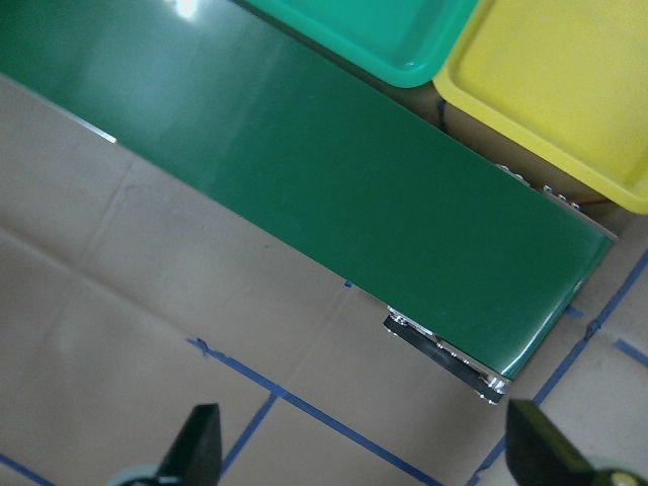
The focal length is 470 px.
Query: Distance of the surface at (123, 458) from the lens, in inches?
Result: Roughly 20.8 in.
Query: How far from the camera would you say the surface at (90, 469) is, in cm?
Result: Roughly 53.2 cm.
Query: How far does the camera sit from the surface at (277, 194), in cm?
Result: Roughly 39.7 cm.
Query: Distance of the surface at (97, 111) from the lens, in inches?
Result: Roughly 15.3 in.
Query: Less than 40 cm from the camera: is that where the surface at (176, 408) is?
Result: Nope.
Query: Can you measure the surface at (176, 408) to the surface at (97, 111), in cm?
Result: Roughly 32.0 cm.
